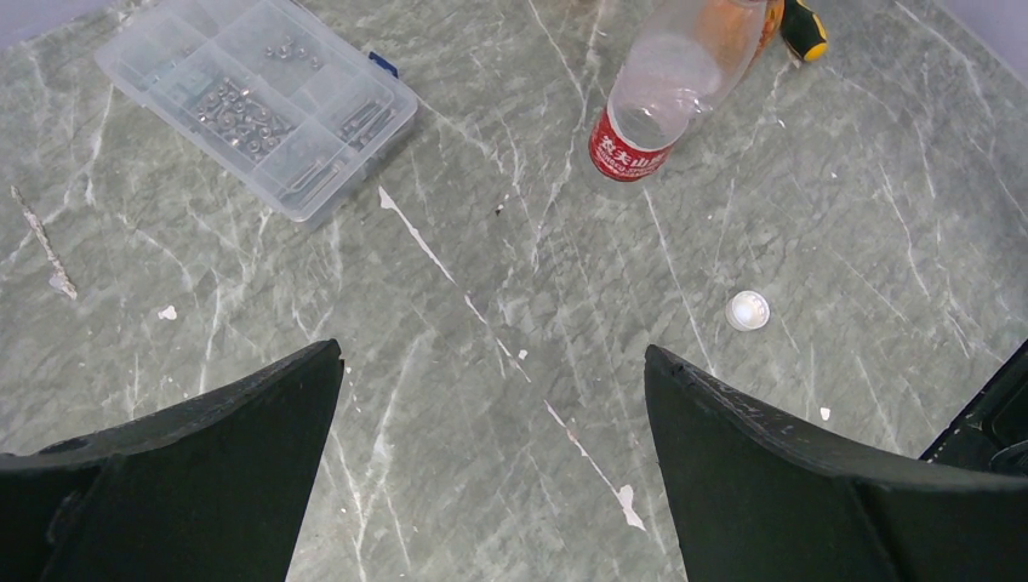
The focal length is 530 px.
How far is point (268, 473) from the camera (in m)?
0.106
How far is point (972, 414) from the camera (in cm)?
42.4
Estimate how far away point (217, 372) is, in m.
0.369
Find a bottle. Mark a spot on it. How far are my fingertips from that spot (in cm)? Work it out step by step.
Where the fingertips would meet: at (491, 356), depth ≈ 14.9 cm
Bottle: at (694, 47), depth ≈ 30.4 cm
Forward = object depth − fingertip depth = 30.4 − 14.9 = 15.5 cm
Right of the fingertips ≈ 11.2 cm
Down from the fingertips ≈ -16.2 cm
Straight-line distance = √(forward² + right² + down²) = √(15.5² + 11.2² + (-16.2)²) = 25.1 cm
